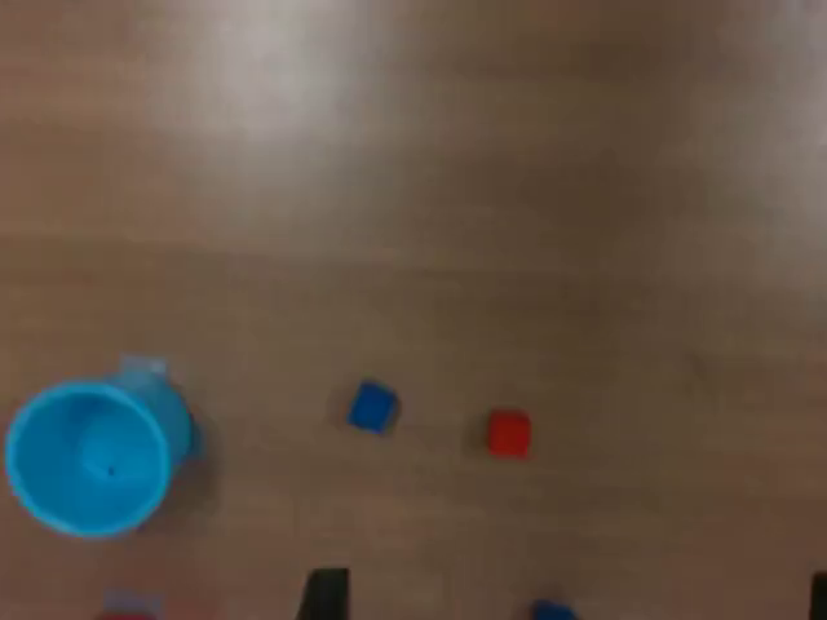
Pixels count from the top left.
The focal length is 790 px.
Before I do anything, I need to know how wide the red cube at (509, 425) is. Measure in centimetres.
Around 2.7 cm, I'd say.
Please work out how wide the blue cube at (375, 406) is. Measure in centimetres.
Around 2.6 cm across.
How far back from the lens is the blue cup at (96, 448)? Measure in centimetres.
I'd estimate 54.9 cm.
